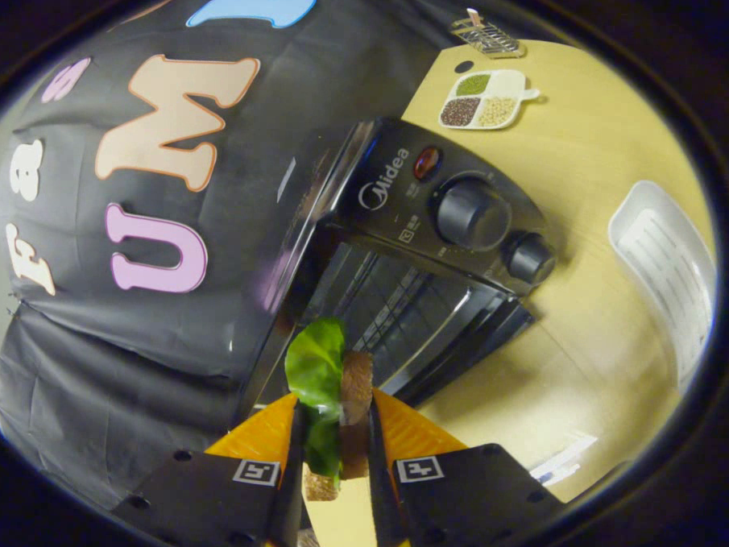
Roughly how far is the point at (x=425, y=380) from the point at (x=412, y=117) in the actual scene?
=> 21.4 inches
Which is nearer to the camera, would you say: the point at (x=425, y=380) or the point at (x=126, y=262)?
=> the point at (x=425, y=380)
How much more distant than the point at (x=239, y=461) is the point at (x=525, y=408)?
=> 4.3 inches
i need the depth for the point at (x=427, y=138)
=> 3.6 inches
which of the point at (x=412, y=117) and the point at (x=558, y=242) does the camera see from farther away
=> the point at (x=412, y=117)
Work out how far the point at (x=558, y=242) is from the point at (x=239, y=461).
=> 10.8 inches
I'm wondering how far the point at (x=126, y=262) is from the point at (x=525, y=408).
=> 35.6 inches
